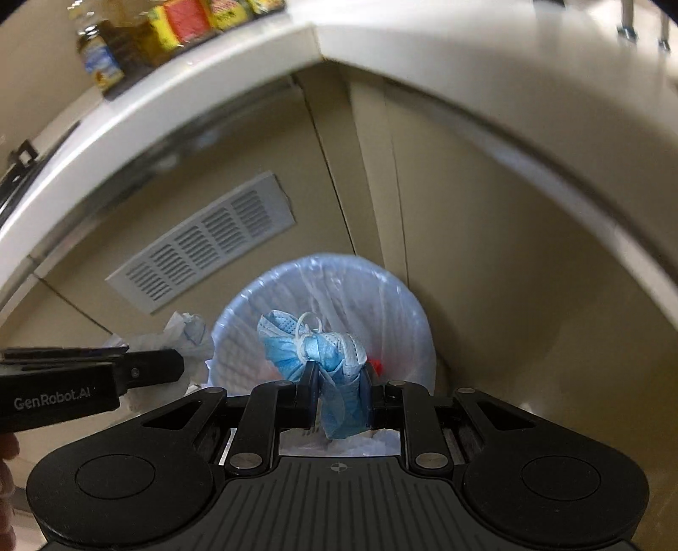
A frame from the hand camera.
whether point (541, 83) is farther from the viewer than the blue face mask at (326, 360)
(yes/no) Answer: no
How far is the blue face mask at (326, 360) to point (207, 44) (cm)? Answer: ~53.7 cm
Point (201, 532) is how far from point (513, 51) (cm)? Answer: Straight line: 16.3 cm.
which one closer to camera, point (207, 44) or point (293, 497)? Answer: Point (293, 497) is nearer the lens.
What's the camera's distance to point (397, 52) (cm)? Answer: 13.9 cm from the camera.
